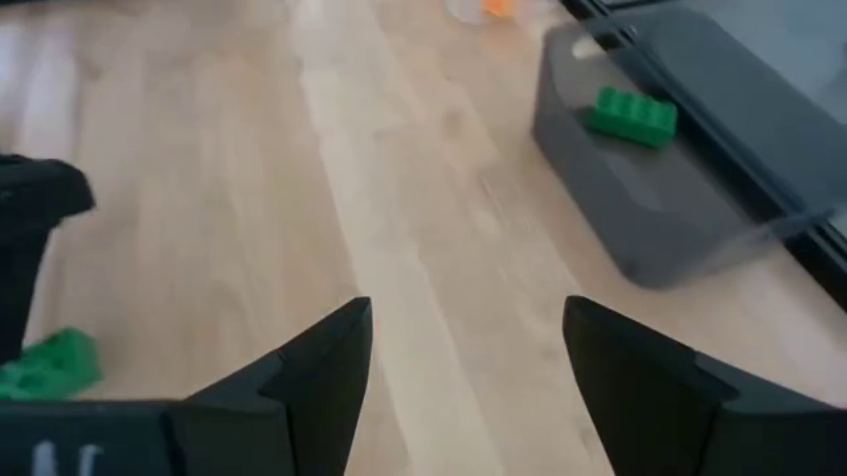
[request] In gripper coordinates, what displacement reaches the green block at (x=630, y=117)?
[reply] 152 millimetres right, 29 millimetres up, 254 millimetres forward
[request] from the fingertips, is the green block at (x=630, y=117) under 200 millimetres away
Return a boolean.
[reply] False
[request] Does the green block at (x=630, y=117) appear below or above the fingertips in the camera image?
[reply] Above
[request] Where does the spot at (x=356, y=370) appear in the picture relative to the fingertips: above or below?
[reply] Below
